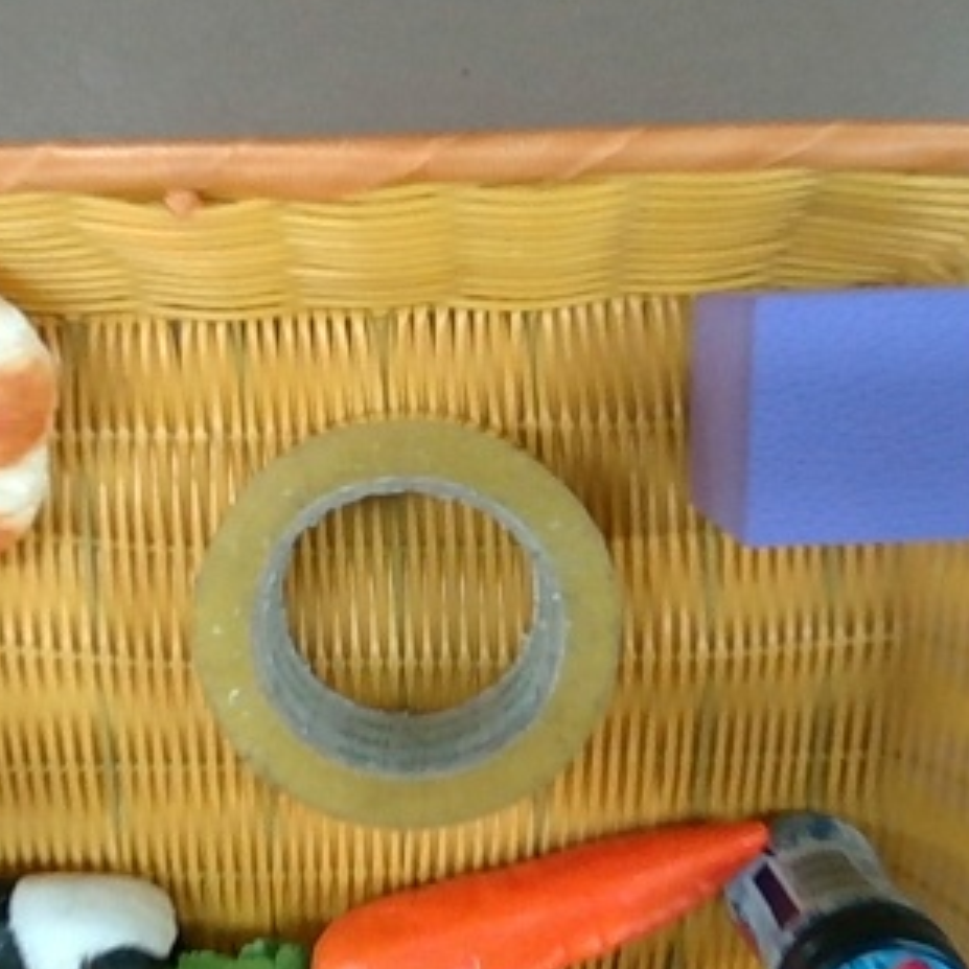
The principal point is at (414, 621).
In centimetres, what is the displacement from the camera's optical center to the tape? Use the axes x right, y down, z forward.
-0.9, 4.0, 33.6

